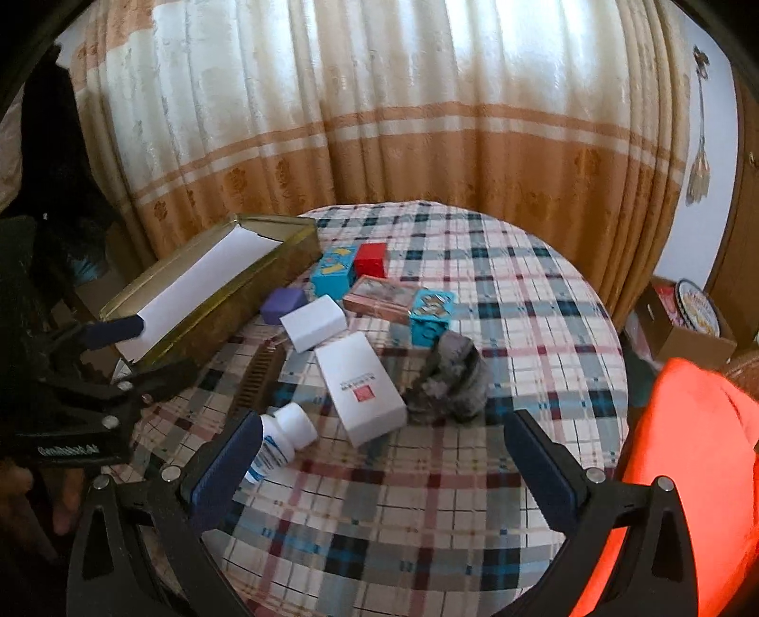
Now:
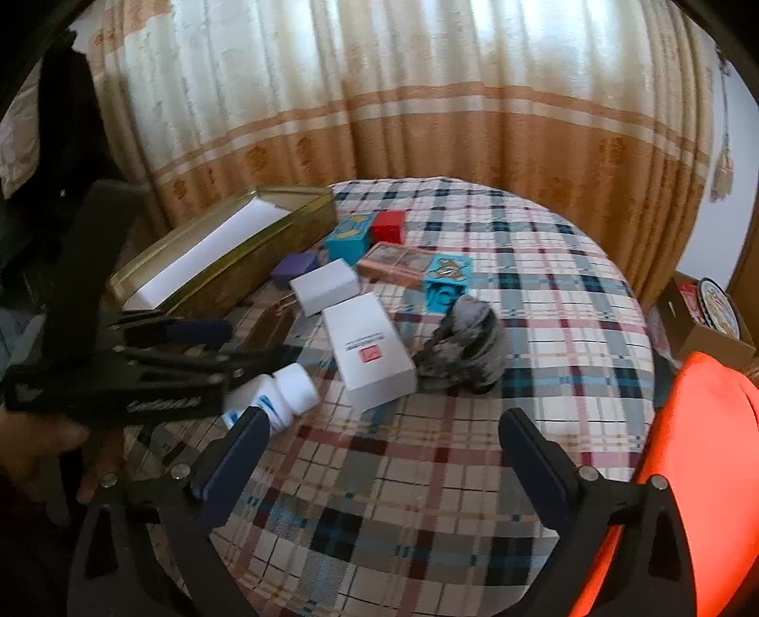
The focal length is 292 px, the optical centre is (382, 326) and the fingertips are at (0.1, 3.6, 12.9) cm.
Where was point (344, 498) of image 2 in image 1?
[351, 524]
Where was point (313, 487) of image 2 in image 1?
[321, 516]
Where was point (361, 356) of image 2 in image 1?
[355, 396]
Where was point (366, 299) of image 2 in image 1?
[357, 339]
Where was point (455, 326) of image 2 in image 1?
[441, 363]
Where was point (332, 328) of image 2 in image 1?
[325, 367]
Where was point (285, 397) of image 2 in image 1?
[287, 435]
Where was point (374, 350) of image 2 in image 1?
[367, 390]
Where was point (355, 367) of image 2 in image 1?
[350, 406]
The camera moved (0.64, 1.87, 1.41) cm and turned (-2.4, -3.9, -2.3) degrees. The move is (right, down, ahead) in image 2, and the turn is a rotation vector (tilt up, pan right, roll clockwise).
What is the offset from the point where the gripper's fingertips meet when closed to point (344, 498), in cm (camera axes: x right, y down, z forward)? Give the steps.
Match in image 1: (351, 524)
Lens distortion: too large to triangulate
Depth ~ 12.8 cm
Right of the camera ~ -1.9 cm
Down from the camera ~ 8.6 cm
Offset = (right, down, depth) - fingertips = (-1.9, 8.6, 12.8) - (0.1, 3.6, 12.9) = (-2.0, 5.0, -0.1) cm
Would the fingertips close on that exact spot? no
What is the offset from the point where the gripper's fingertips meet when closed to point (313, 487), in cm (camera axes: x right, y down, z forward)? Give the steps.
Match in image 1: (321, 516)
Lens distortion: too large to triangulate
Depth ~ 13.5 cm
Right of the camera ~ -3.7 cm
Down from the camera ~ 8.5 cm
Offset = (right, down, depth) - fingertips = (-3.7, 8.5, 13.5) - (0.1, 3.6, 12.9) = (-3.8, 4.9, 0.6) cm
Would the fingertips close on that exact spot? no
